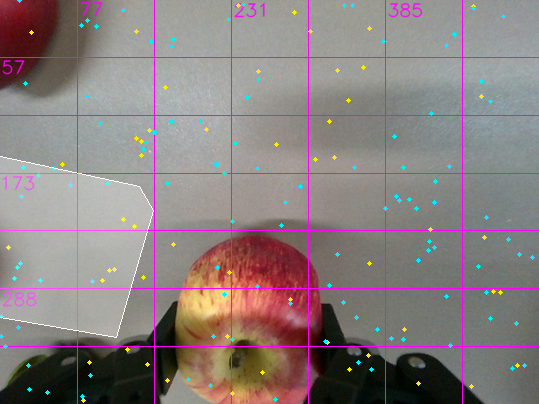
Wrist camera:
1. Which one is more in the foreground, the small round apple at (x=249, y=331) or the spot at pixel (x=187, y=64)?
small round apple at (x=249, y=331)
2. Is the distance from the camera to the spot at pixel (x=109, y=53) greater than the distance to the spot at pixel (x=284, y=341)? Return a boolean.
True
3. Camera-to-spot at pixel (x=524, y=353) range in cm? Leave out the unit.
20.6
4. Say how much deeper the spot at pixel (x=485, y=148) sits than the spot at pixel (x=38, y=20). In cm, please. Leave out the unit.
3.0
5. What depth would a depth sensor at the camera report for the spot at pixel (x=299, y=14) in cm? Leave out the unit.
16.6
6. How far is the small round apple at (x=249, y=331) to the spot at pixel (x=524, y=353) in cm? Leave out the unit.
19.2
